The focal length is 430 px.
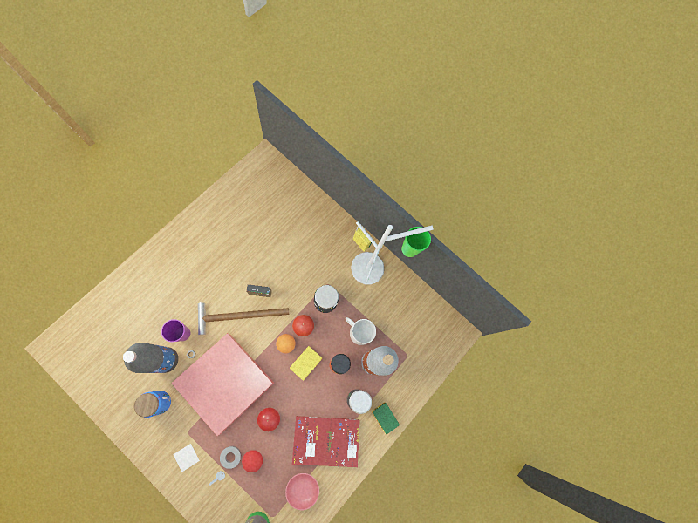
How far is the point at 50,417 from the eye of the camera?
2164 millimetres

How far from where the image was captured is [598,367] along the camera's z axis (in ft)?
8.124

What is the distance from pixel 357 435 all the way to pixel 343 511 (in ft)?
3.251

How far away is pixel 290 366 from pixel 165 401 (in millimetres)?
415

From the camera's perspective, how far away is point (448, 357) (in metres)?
1.569

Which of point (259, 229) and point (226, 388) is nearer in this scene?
point (226, 388)

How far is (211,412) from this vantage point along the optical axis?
4.545ft

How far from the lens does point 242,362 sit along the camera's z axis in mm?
1433

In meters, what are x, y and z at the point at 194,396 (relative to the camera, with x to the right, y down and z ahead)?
(-0.503, 0.438, 1.393)

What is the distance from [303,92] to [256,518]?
2.363 m

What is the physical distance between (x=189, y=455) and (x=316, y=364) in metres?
0.503

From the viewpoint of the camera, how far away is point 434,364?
155.8cm

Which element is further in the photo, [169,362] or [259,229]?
[259,229]

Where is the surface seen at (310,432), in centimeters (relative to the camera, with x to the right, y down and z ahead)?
(-13.0, 57.6, 144.1)

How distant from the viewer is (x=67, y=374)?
1.444m

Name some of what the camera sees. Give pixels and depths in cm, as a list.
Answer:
- can [359, 401]: 139.8 cm
- mug [361, 331]: 156.1 cm
- cup [415, 242]: 135.3 cm

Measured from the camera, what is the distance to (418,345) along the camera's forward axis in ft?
5.153
